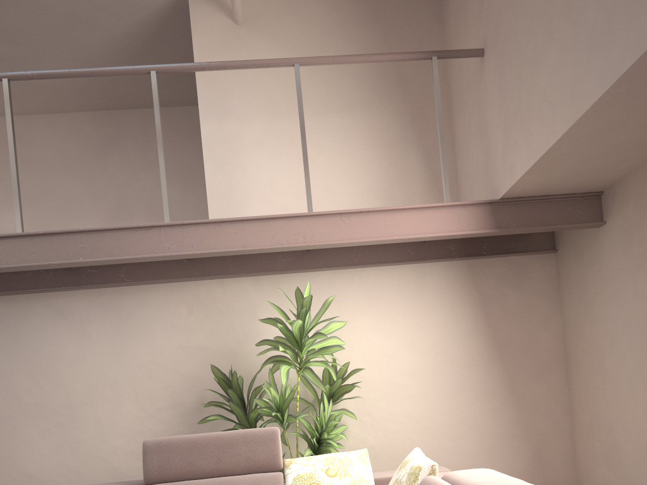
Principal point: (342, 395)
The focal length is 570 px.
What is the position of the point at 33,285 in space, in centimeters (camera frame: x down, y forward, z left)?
(-78, 409, 221)

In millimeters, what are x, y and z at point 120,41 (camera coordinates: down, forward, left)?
(-3002, 4861, 1884)

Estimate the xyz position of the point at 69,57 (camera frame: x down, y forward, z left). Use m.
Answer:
(-2.95, 5.00, 2.38)

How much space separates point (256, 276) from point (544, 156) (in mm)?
2123

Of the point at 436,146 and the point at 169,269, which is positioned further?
the point at 436,146

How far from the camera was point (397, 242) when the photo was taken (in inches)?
143

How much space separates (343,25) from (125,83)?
7.74ft

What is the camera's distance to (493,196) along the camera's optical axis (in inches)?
146

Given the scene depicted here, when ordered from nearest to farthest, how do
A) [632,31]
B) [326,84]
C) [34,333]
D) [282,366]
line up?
[632,31], [282,366], [34,333], [326,84]

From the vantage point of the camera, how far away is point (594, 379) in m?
3.99

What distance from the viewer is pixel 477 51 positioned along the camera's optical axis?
362 centimetres

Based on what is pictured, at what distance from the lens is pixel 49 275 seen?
410 cm

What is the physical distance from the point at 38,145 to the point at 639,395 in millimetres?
6050

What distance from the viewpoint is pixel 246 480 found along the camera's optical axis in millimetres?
3222

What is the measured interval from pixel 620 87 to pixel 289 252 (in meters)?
2.44

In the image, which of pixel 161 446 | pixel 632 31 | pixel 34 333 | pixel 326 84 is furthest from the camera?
pixel 326 84

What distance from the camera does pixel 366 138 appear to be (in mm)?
4387

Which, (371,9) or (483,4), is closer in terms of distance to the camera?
(483,4)

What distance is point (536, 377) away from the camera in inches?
172

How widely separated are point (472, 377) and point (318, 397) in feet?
3.86

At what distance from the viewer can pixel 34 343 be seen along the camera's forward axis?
4.10 metres

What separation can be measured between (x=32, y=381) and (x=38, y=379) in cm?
4

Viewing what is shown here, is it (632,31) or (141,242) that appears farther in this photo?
(141,242)
